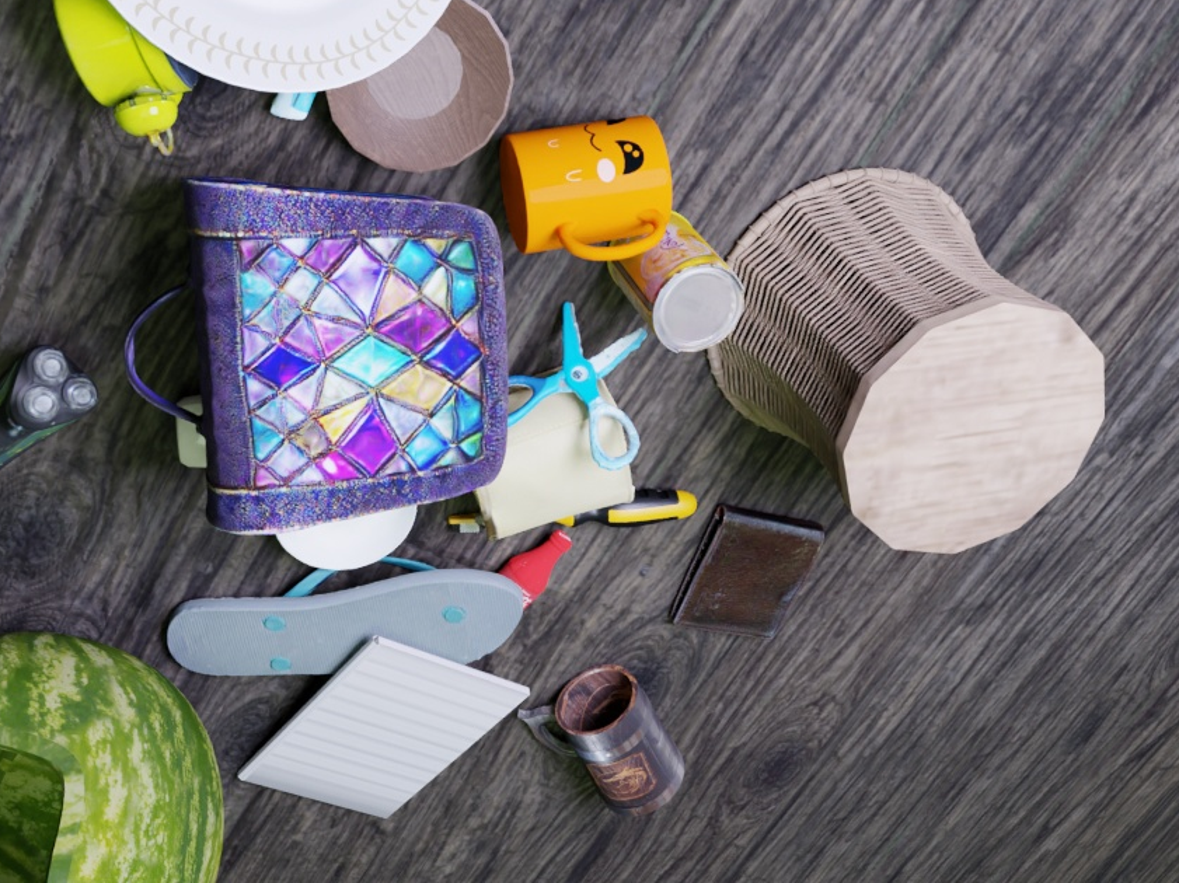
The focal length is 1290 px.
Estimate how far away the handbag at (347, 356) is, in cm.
79.1
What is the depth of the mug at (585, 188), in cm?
83.1
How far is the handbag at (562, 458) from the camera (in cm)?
94.1
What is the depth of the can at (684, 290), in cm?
87.9
